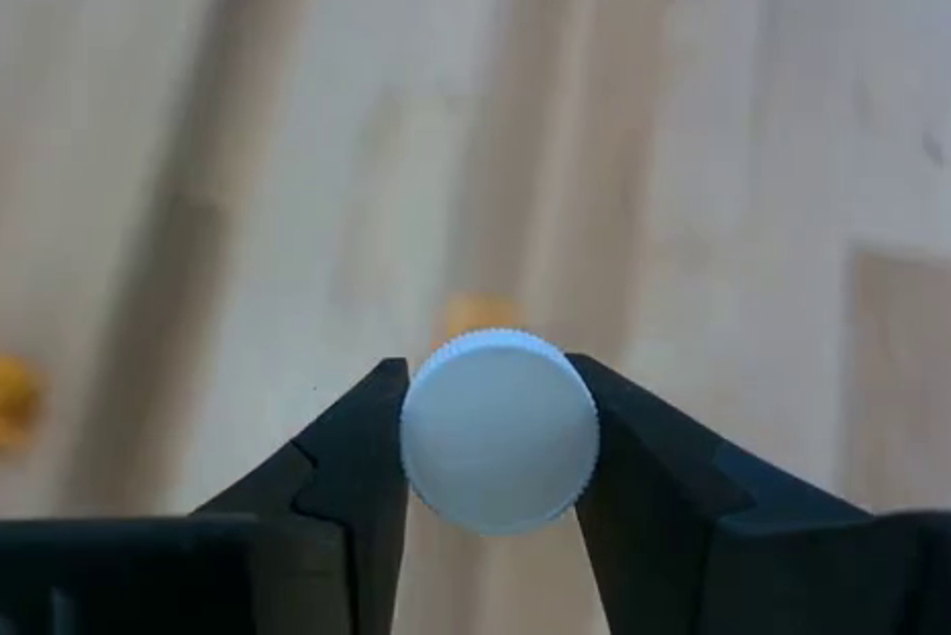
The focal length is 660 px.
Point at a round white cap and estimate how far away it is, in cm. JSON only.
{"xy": [498, 413], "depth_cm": 8.4}
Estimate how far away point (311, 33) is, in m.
0.317
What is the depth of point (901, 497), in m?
0.257
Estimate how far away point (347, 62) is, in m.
0.313
